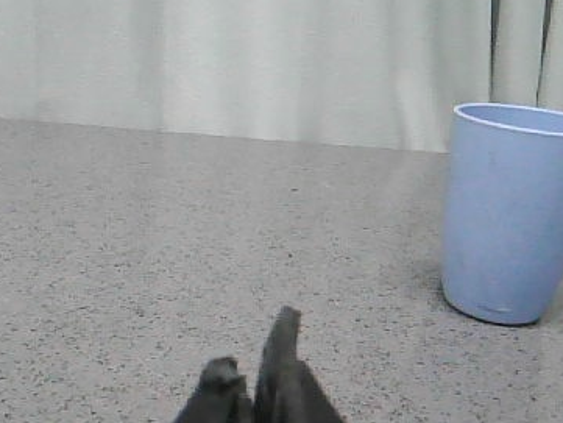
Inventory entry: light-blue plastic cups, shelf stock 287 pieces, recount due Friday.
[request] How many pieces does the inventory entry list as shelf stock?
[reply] The entry lists 287 pieces as shelf stock.
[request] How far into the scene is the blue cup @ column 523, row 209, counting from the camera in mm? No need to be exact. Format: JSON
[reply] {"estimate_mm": 376}
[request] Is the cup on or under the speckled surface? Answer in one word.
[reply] On
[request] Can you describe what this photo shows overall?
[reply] A light-blue cup stands at the right side of a speckled grey surface, partly cut off by the edge of the photo. Pale curtain-like folds hang in the background, and blurry dark gripper parts poke in at the bottom. The rest of the surface is mostly empty.
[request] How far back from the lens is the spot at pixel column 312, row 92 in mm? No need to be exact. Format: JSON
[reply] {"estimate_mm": 787}
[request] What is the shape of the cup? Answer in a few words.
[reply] Round, tapering towards the base
